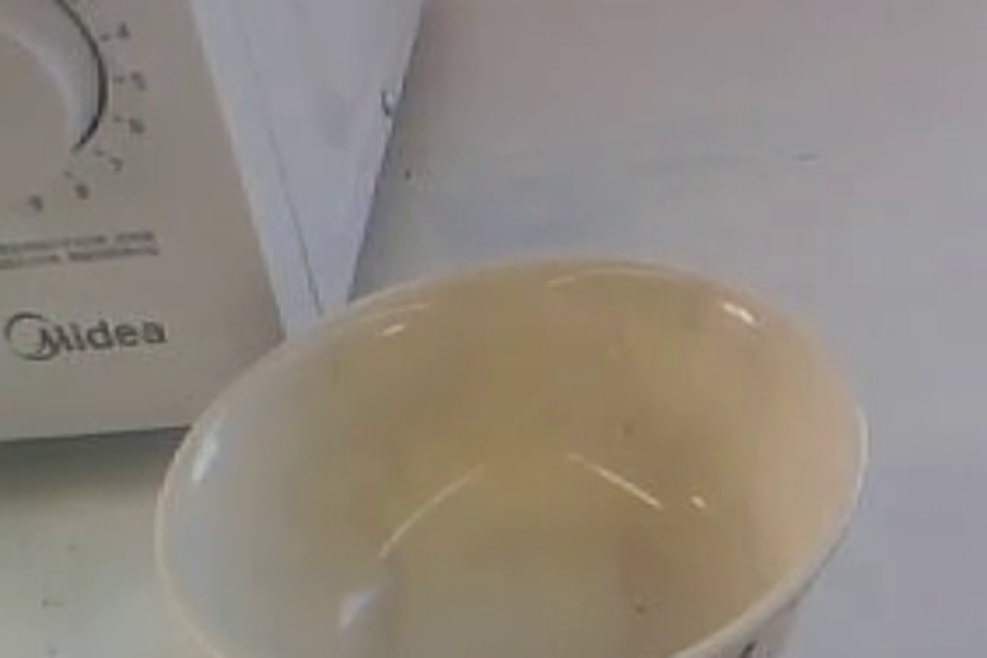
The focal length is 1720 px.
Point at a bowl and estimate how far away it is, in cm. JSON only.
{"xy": [516, 488], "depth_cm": 38.0}
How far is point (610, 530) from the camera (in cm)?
37.5
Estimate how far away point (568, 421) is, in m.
0.38
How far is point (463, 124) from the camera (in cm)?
56.2
